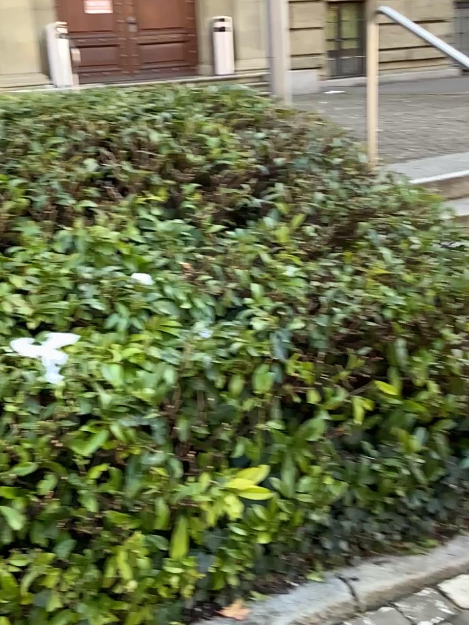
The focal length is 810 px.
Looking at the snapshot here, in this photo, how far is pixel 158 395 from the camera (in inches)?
89.5

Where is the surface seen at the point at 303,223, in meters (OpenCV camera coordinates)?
(0.25, -0.32, 2.90)

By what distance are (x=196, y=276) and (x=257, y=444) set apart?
0.57 m

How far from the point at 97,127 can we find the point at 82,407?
138 cm

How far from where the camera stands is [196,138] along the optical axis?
3.23m

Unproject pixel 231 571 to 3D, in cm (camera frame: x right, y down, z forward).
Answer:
(-1, 75, 240)

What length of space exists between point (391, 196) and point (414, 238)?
324 millimetres

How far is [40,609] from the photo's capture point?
2153 millimetres

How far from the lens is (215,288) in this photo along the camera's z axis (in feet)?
8.30

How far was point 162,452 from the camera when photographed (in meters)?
2.22

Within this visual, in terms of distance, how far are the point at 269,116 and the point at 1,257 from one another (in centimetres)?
159

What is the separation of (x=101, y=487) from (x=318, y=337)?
0.78 meters

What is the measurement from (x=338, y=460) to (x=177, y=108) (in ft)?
5.66

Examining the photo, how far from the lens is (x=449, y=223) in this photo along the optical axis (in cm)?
307

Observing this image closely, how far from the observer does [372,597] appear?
249 cm

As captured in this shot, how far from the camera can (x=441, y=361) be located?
2633 millimetres

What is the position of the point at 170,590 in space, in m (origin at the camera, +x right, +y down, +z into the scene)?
(-0.18, 0.79, 2.35)

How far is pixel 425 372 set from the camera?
2.58 meters
